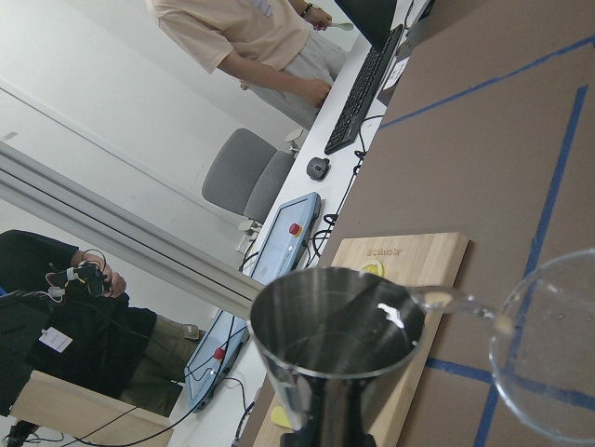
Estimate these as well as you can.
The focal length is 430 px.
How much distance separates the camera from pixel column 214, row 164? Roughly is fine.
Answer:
About 222 cm from the camera.
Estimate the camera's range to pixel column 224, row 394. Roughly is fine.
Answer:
The depth is 104 cm.
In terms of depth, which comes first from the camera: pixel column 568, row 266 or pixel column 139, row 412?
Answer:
Going with pixel column 568, row 266.
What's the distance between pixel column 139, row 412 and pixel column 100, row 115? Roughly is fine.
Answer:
Somewhere around 180 cm.
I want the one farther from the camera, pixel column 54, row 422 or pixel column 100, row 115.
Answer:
Pixel column 100, row 115.
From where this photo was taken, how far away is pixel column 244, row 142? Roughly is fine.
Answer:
Roughly 227 cm from the viewpoint.
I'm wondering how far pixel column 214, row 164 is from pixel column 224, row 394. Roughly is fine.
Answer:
~141 cm
